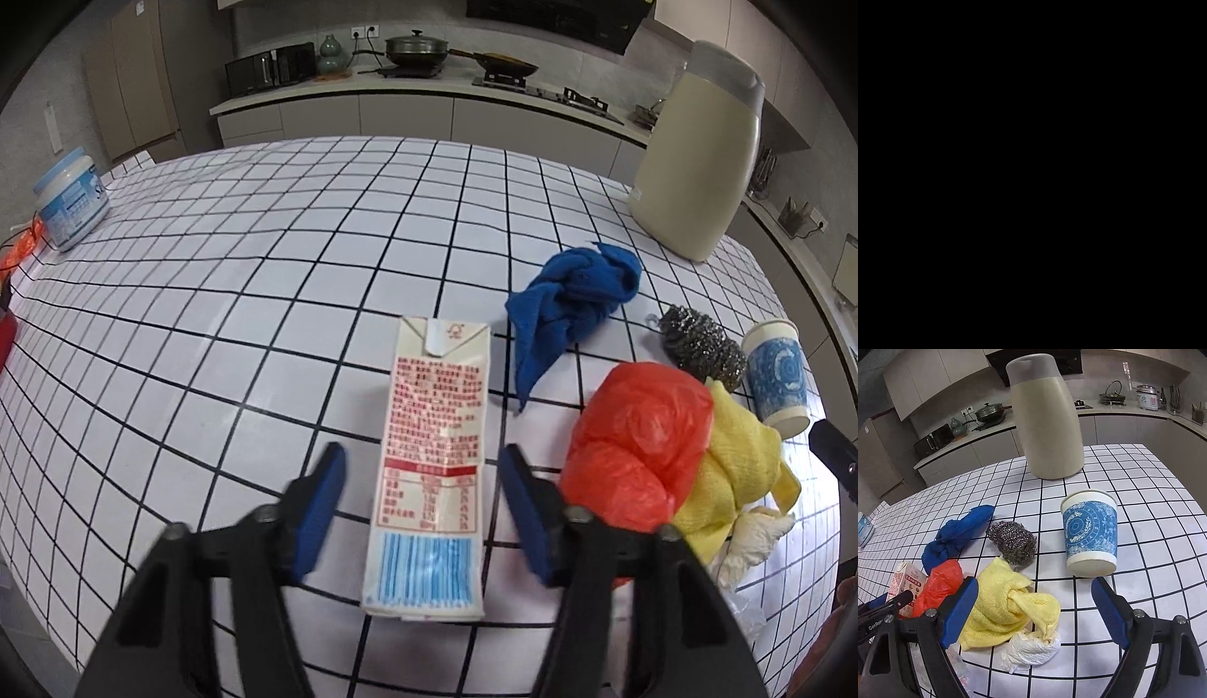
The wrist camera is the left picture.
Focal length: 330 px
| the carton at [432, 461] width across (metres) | 0.03 |
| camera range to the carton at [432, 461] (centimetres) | 10 |
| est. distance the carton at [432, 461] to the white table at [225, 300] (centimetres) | 19 |
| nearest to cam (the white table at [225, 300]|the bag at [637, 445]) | bag |
